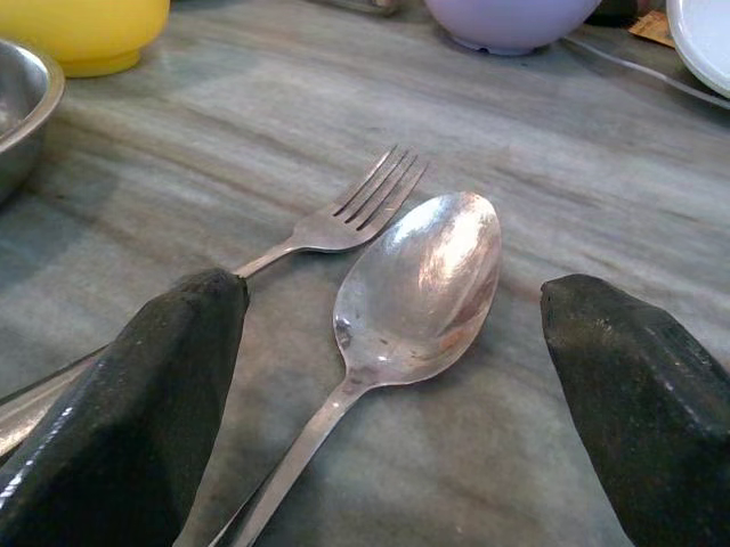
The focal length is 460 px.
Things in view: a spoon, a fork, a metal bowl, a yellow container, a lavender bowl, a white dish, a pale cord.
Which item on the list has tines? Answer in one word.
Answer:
Fork
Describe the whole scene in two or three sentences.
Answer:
Two dark gripper fingers reach in from the lower left and lower right over a grey, brown-streaked surface. A shiny metal spoon lies between them, with a metal fork beside it on the left. Along the top and left edges are parts of a yellow container, a metal bowl, a lavender bowl, a white dish, an orange packet and a pale cord.
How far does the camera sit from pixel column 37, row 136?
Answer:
147 millimetres
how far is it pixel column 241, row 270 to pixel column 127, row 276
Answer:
34 millimetres
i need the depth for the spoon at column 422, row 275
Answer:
128 millimetres
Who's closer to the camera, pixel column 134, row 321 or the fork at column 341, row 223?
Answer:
pixel column 134, row 321
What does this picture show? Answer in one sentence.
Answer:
A metal fork and spoon lie on a streaked grey surface between two dark gripper fingers, with bowls and other items around the edges.
